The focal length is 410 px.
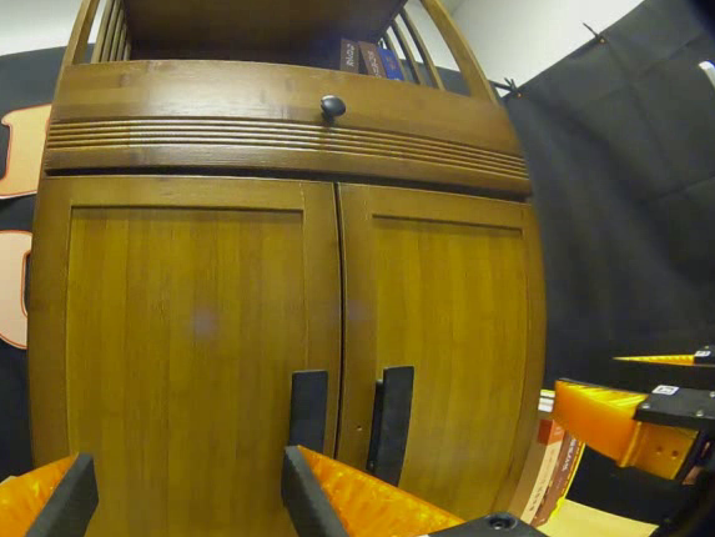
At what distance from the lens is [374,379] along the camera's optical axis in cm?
37.0

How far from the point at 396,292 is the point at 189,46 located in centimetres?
82.8

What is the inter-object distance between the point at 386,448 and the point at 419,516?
250 millimetres

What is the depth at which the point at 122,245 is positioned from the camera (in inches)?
11.50

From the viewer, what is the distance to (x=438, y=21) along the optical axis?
0.60 metres

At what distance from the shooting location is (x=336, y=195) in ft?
1.27

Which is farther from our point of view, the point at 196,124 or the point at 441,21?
the point at 441,21

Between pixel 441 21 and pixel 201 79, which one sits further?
pixel 441 21

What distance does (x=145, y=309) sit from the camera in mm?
294

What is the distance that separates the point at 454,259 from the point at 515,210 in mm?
134

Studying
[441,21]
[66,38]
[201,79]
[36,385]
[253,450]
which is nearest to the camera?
[36,385]

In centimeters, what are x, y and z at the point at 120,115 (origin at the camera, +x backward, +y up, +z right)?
(-31.0, 17.5, -21.3)

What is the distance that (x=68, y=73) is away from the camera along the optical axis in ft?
0.97

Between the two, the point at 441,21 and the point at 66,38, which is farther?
the point at 66,38

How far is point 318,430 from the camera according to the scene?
0.31 meters

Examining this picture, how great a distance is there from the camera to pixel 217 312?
0.32 m

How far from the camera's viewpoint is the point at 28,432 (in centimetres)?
66.3

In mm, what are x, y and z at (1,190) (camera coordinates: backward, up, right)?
(-678, 241, -851)

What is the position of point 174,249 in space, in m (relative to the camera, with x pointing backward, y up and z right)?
(-0.312, 0.019, -0.154)

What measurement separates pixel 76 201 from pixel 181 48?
73.5cm

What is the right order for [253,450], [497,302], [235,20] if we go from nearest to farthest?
[253,450]
[497,302]
[235,20]

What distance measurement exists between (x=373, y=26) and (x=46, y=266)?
2.918 feet

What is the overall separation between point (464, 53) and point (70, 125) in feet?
1.95
